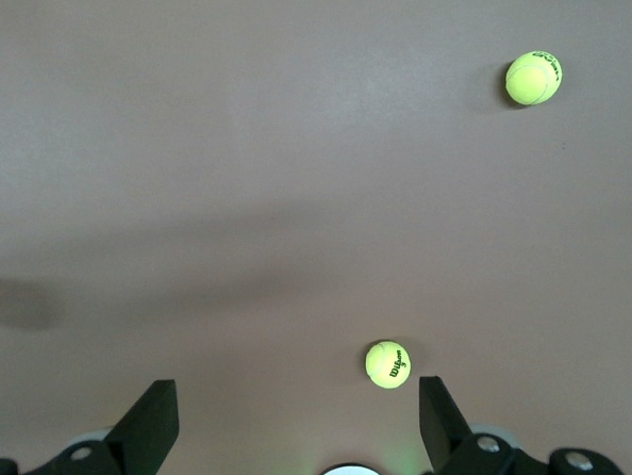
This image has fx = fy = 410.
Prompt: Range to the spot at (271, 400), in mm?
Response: 689 millimetres.

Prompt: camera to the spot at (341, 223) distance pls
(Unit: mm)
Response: 619 millimetres.

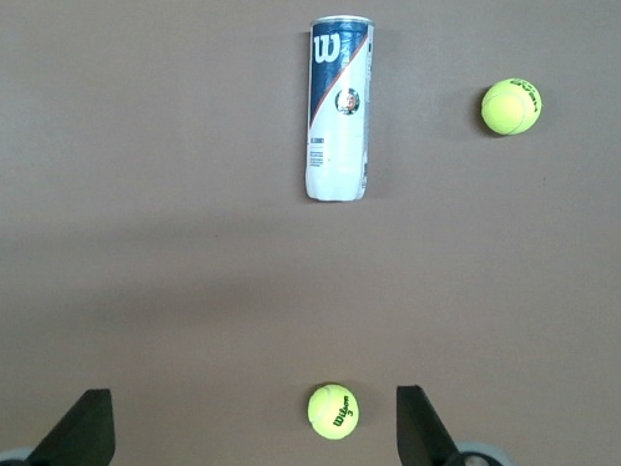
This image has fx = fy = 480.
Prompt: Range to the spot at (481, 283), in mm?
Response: 671 millimetres.

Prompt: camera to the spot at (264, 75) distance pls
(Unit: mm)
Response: 615 millimetres.

